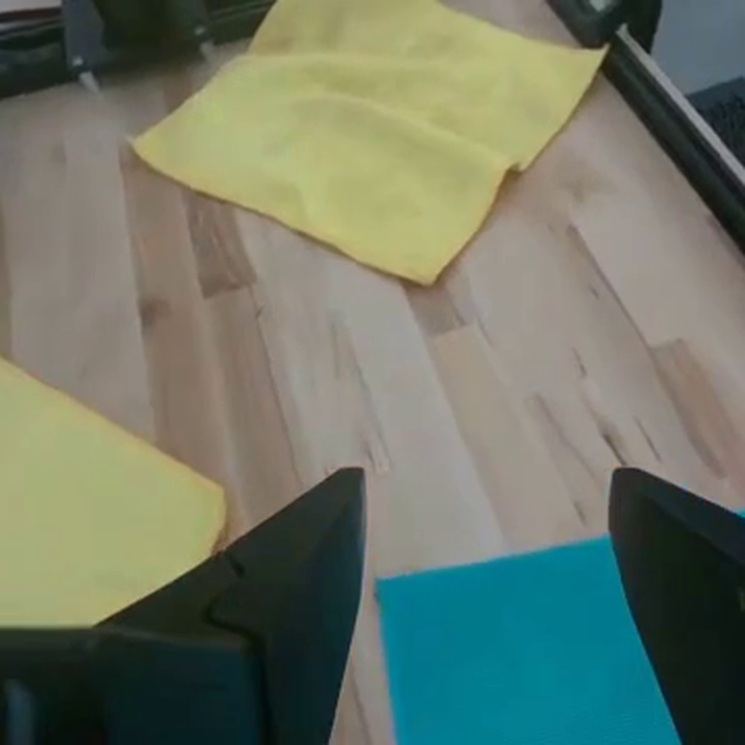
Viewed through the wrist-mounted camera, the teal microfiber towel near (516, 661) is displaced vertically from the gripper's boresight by 0.192 m down.
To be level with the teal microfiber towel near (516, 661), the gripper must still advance 0.165 m.
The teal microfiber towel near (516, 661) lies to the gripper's right.
